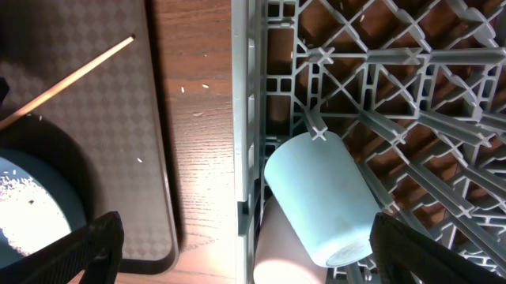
**Question:** How far ahead along the tool axis is the brown tray located at 92,131 from the TCP? [cm] Reply in plain English.
**Answer:** 20.7 cm or so.

**Question:** sideways offset the brown tray located at 92,131 vs gripper
[cm] Reply in plain English.
**Answer:** 19.0 cm to the left, approximately.

